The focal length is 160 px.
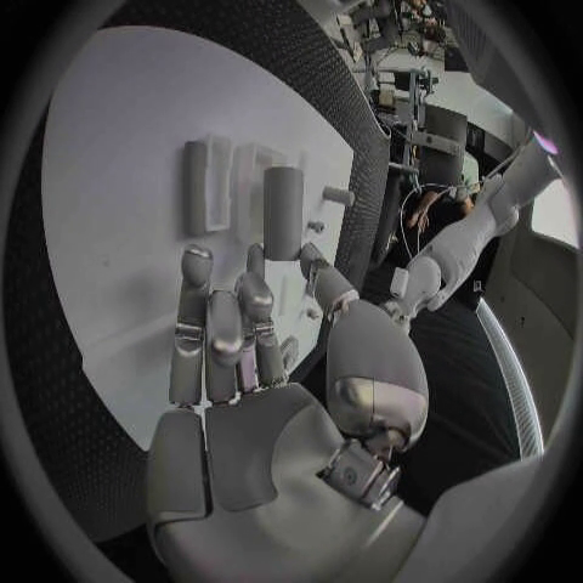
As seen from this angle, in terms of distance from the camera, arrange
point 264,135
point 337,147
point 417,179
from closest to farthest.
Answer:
1. point 264,135
2. point 337,147
3. point 417,179

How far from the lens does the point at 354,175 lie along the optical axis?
0.286m

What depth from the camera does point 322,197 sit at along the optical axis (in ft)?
0.712

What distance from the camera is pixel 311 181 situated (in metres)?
0.187

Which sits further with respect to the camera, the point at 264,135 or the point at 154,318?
the point at 264,135

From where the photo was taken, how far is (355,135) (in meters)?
0.245

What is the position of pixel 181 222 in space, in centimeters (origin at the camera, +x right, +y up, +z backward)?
(-7.5, 3.8, -9.8)

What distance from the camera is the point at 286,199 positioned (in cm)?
11.5

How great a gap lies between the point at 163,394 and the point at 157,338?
51 millimetres

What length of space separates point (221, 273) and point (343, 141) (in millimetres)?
253

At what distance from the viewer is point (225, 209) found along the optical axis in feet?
0.370

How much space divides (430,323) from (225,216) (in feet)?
5.678

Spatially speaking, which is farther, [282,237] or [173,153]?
[282,237]

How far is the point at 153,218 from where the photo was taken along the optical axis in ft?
0.267

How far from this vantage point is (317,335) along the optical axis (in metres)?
0.416

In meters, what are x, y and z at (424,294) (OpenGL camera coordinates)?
(0.317, -0.008, -0.296)

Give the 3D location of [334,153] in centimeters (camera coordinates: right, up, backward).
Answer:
(7.3, 16.8, -20.9)

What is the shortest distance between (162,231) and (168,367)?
93 millimetres

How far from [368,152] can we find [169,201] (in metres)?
0.423

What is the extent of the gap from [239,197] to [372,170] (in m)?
0.416

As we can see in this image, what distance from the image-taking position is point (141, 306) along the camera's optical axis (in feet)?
0.293

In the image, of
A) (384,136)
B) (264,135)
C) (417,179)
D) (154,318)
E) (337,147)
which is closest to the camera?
(154,318)

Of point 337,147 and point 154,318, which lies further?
point 337,147
